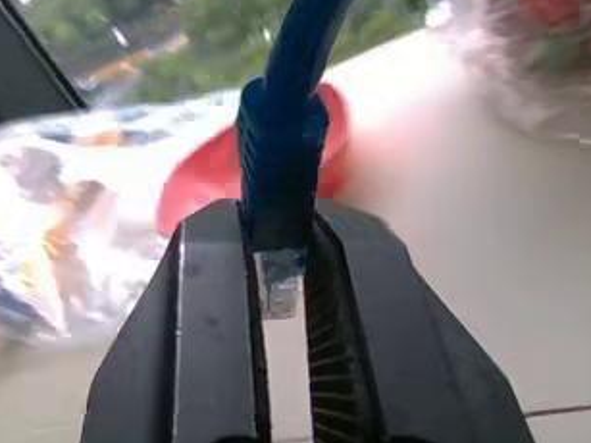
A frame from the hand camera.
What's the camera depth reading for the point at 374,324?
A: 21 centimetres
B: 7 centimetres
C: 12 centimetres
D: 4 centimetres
B
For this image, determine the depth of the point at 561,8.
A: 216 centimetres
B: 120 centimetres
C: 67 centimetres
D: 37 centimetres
D
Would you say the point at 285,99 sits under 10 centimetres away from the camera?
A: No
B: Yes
B
